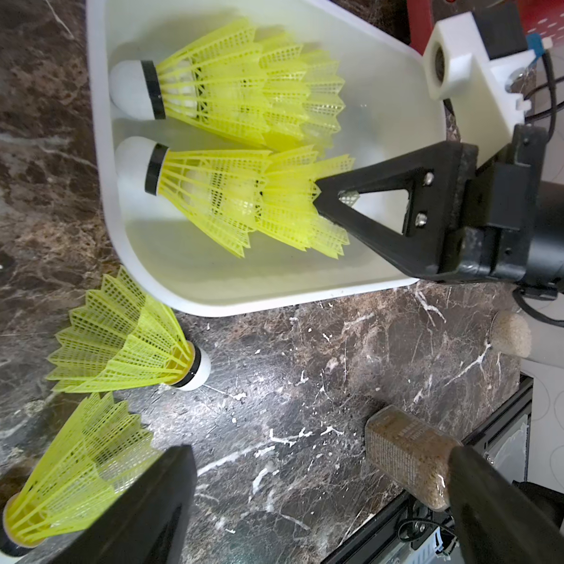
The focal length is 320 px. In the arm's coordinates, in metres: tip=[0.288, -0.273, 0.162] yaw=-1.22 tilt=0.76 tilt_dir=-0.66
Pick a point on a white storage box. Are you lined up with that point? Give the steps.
White storage box: at (103, 161)
Spot straight below the gripper: (191, 354)
Error right in the image ≈ -0.042 m
Error up in the image ≈ 0.091 m
Image right, in the arm's axes = (cos(yaw), sin(yaw)) = (cos(-1.22), sin(-1.22)) = (0.344, -0.939)
Image up, in the arm's axes = (-sin(yaw), cos(yaw)) = (0.939, 0.344)
Move = error right × image right + error up × image up = -0.042 × (0.344, -0.939) + 0.091 × (0.939, 0.344) = (0.071, 0.071) m
Goal = tip + move = (0.288, -0.273) + (0.071, 0.071) = (0.359, -0.202) m
Length of the move = √(0.071² + 0.071²) = 0.100 m
Lined up (within 0.02 m)? 0.100 ≥ 0.02, so no
